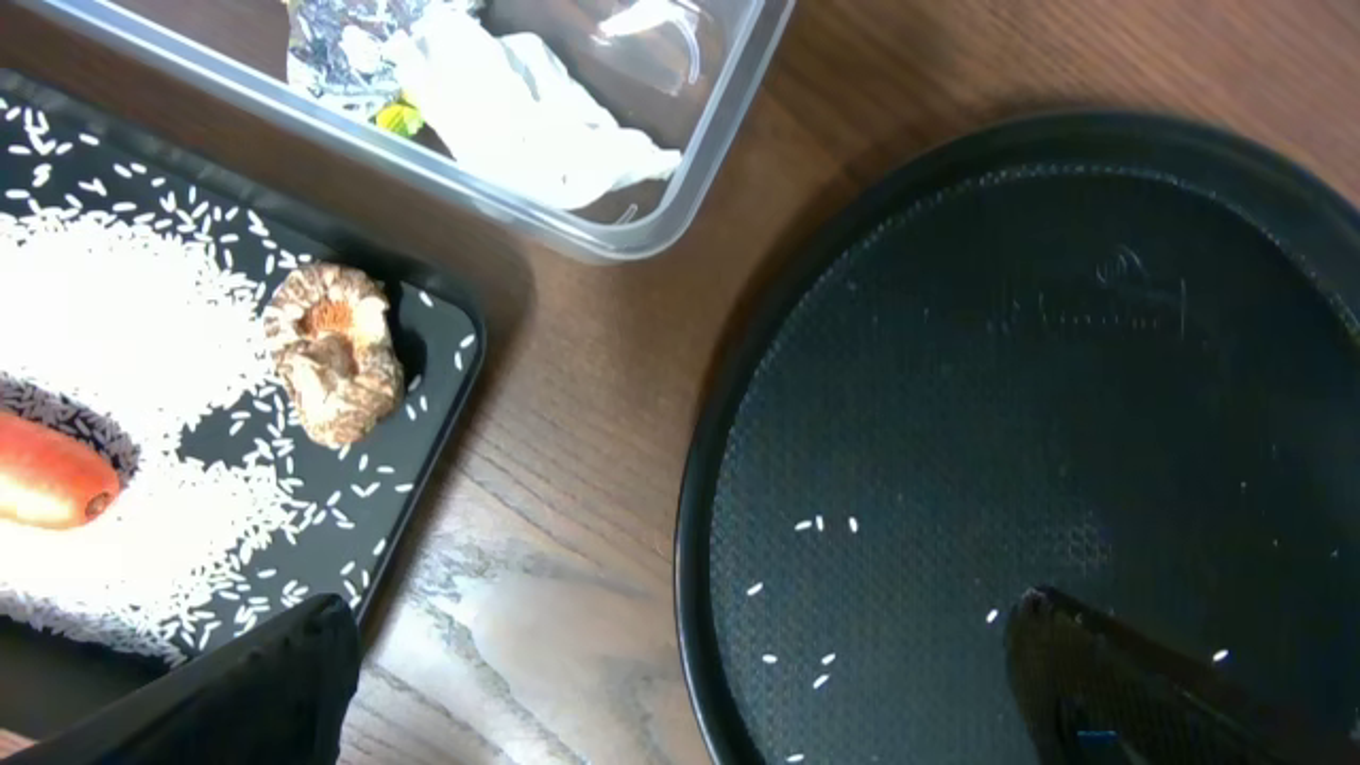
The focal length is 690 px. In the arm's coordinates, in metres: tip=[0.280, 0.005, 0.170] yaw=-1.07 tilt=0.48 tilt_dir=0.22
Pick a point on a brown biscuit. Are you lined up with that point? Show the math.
Brown biscuit: pixel (336, 349)
Where the gripper would land: (616, 470)
Gap right in the picture ~ -0.099 m
Gap up in the picture ~ 0.045 m
Picture right, in the arm's axes = (cos(yaw), sin(yaw)) = (cos(-1.07), sin(-1.07)) = (0.480, -0.877)
Picture up, in the arm's axes = (-sin(yaw), cos(yaw)) = (0.877, 0.480)
Move = gap right * picture right + gap up * picture up = -0.099 * (0.480, -0.877) + 0.045 * (0.877, 0.480) = (-0.008, 0.108) m
Target = tip + move = (0.280, 0.005) + (-0.008, 0.108) = (0.272, 0.113) m
Distance to move = sqrt((-0.008)**2 + 0.108**2) = 0.108 m
Lined up (within 0.02 m)? 0.108 >= 0.02, so no
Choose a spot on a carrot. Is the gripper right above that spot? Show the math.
Carrot: pixel (52, 468)
Where the gripper would land: (616, 470)
Gap right in the picture ~ -0.188 m
Gap up in the picture ~ 0.004 m
Picture right, in the arm's axes = (cos(yaw), sin(yaw)) = (cos(-1.07), sin(-1.07)) = (0.480, -0.877)
Picture up, in the arm's axes = (-sin(yaw), cos(yaw)) = (0.877, 0.480)
Move = gap right * picture right + gap up * picture up = -0.188 * (0.480, -0.877) + 0.004 * (0.877, 0.480) = (-0.087, 0.167) m
Target = tip + move = (0.280, 0.005) + (-0.087, 0.167) = (0.193, 0.172) m
Distance to move = sqrt((-0.087)**2 + 0.167**2) = 0.188 m
Lined up (within 0.02 m)? 0.188 >= 0.02, so no
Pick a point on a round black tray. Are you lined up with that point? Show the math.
Round black tray: pixel (819, 528)
Where the gripper would land: (616, 470)
Gap right in the picture ~ 0.082 m
Gap up in the picture ~ -0.023 m
Picture right, in the arm's axes = (cos(yaw), sin(yaw)) = (cos(-1.07), sin(-1.07)) = (0.480, -0.877)
Picture up, in the arm's axes = (-sin(yaw), cos(yaw)) = (0.877, 0.480)
Move = gap right * picture right + gap up * picture up = 0.082 * (0.480, -0.877) + (-0.023) * (0.877, 0.480) = (0.019, -0.083) m
Target = tip + move = (0.280, 0.005) + (0.019, -0.083) = (0.299, -0.078) m
Distance to move = sqrt(0.019**2 + (-0.083)**2) = 0.085 m
Lined up (within 0.02 m)? 0.085 >= 0.02, so no
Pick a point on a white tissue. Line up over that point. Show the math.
White tissue: pixel (532, 117)
Where the gripper would land: (616, 470)
Gap right in the picture ~ -0.032 m
Gap up in the picture ~ 0.128 m
Picture right, in the arm's axes = (cos(yaw), sin(yaw)) = (cos(-1.07), sin(-1.07)) = (0.480, -0.877)
Picture up, in the arm's axes = (-sin(yaw), cos(yaw)) = (0.877, 0.480)
Move = gap right * picture right + gap up * picture up = -0.032 * (0.480, -0.877) + 0.128 * (0.877, 0.480) = (0.097, 0.090) m
Target = tip + move = (0.280, 0.005) + (0.097, 0.090) = (0.377, 0.095) m
Distance to move = sqrt(0.097**2 + 0.090**2) = 0.132 m
Lined up before moving (within 0.02 m)? 0.132 >= 0.02, so no
